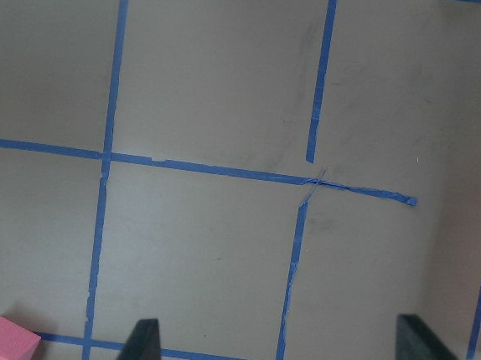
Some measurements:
Report the distance the pink cube located at <5, 345> lies ahead of the fingertips along the gripper's heading. 27.0 centimeters
vertical offset, wrist-cam image, gripper line to the pink cube located at <5, 345> 15.7 centimeters down
Which way to the pink cube located at <5, 345> from the tool tip, left or right? Left
